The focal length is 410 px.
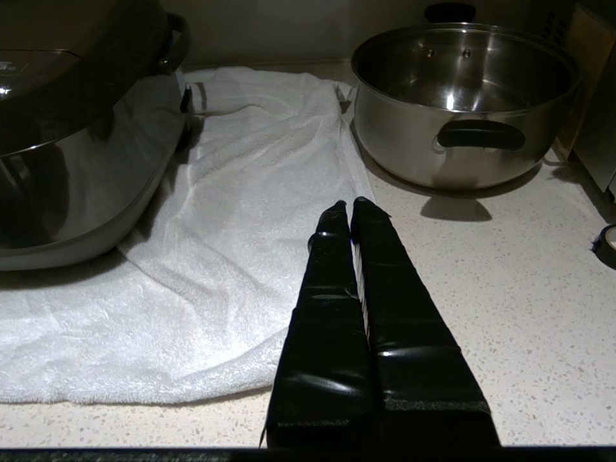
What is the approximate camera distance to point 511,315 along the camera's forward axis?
1.215ft

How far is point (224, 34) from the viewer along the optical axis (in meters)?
0.68

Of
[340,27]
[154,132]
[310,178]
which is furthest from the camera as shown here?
[340,27]

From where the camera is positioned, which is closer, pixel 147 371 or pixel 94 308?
pixel 147 371

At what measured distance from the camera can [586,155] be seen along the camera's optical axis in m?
0.48

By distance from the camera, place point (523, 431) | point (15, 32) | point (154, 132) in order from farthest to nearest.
point (154, 132) → point (15, 32) → point (523, 431)

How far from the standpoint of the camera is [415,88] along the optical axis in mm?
589

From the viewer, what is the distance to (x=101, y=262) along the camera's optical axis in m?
0.42

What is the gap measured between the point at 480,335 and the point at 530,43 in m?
0.41

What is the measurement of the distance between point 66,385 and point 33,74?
238 millimetres

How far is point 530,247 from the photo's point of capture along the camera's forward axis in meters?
0.43

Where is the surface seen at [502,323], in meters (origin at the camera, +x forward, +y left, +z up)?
(0.364, -0.174, -0.083)

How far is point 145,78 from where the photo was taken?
407mm

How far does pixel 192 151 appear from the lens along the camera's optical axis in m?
0.54

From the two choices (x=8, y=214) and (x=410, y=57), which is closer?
(x=8, y=214)

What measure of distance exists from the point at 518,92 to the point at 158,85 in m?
0.46

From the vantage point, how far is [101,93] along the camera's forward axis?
339 millimetres

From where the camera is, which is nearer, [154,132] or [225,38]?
[154,132]

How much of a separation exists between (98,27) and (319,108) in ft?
1.03

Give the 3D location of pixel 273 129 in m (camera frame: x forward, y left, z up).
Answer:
(0.579, 0.051, 0.142)

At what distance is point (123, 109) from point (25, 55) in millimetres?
79

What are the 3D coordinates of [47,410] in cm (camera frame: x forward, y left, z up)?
(32.9, 20.6, -14.3)

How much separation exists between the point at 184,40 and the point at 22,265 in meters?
0.30
